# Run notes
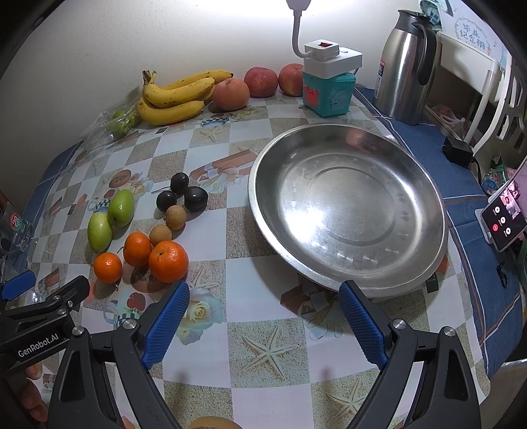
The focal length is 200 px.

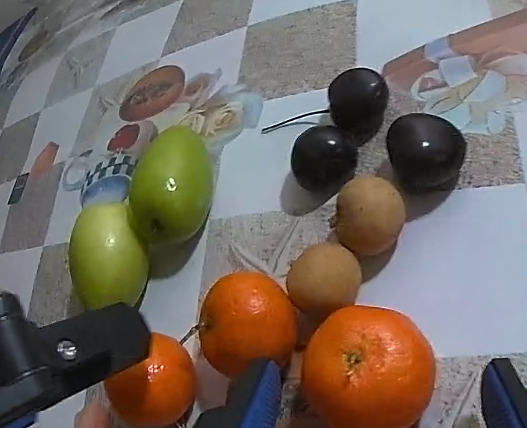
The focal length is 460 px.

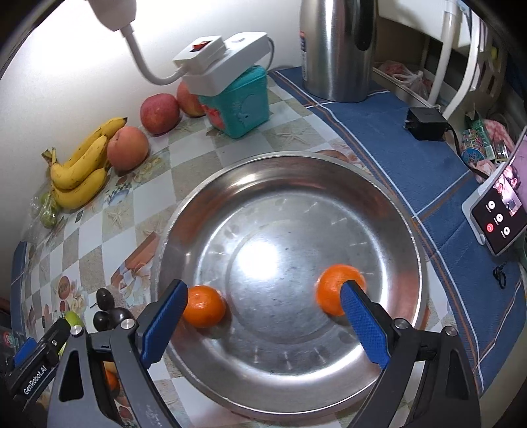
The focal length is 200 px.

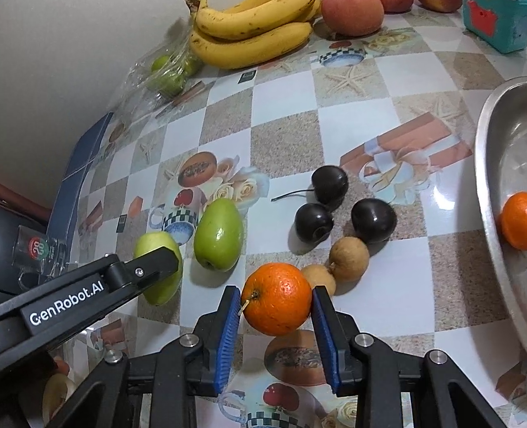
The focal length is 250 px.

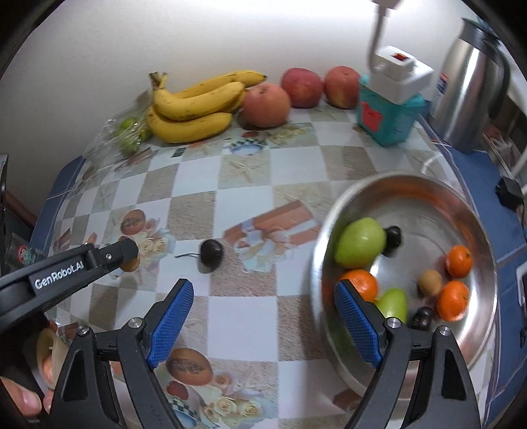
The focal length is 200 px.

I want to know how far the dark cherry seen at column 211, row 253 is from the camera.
Approximately 18.6 centimeters

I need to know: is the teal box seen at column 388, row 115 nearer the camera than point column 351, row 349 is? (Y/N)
N

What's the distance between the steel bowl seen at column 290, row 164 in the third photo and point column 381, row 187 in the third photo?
Approximately 9.1 centimeters

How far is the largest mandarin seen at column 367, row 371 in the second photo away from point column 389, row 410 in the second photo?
Approximately 1.3 centimeters

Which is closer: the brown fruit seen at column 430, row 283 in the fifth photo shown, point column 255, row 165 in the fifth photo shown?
The brown fruit seen at column 430, row 283 in the fifth photo shown

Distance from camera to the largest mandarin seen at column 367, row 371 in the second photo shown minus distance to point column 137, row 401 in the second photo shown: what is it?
Approximately -3.9 centimeters

